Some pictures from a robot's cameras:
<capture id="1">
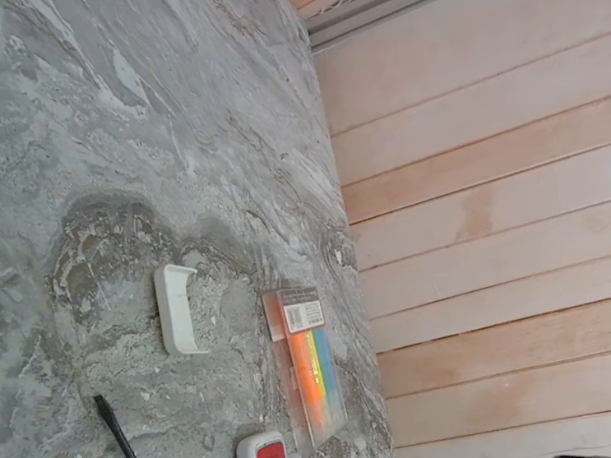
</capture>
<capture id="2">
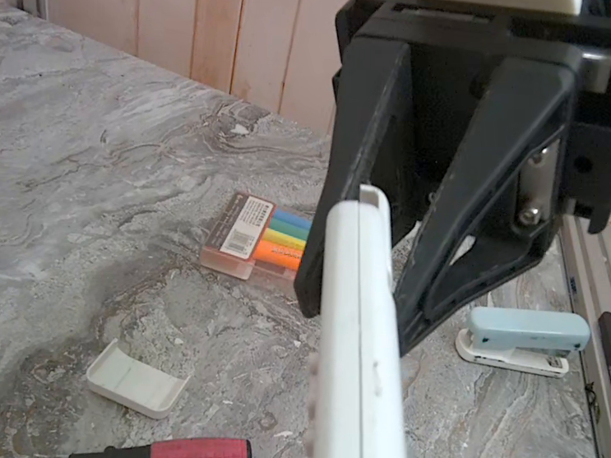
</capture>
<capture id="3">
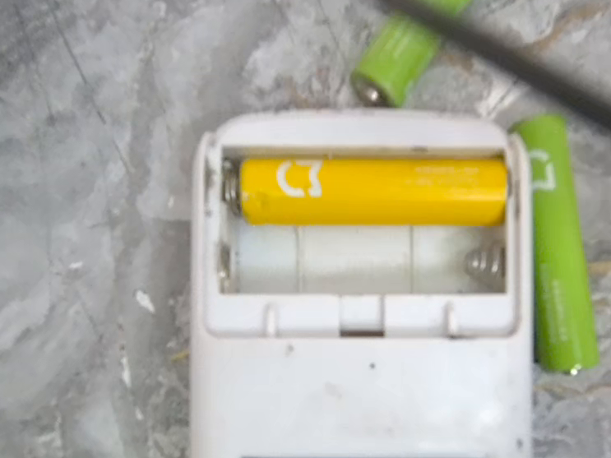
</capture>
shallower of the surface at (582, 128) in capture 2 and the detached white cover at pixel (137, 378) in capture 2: The surface at (582, 128) in capture 2
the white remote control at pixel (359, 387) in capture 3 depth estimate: 8.0cm
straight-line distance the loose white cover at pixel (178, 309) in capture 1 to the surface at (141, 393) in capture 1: 6.1cm
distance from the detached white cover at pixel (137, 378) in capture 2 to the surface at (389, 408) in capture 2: 29.2cm
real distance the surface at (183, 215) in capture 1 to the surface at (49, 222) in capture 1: 11.9cm
